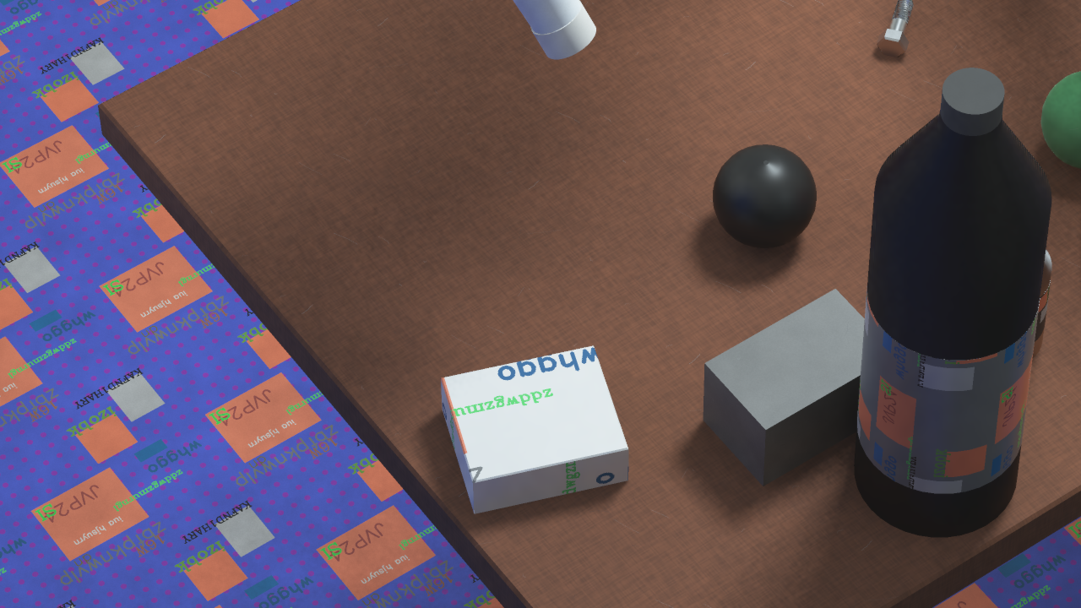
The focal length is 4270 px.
The real-world distance between the spot at pixel column 528, row 363 and the bottle at column 951, row 316 is approximately 0.28 m.
The photo places the block at column 788, row 388 at a depth of 2.27 m.
The camera is separated from the bolt at column 896, row 30 by 2.48 m.
The box at column 535, row 429 lies at roughly 2.29 m from the camera.
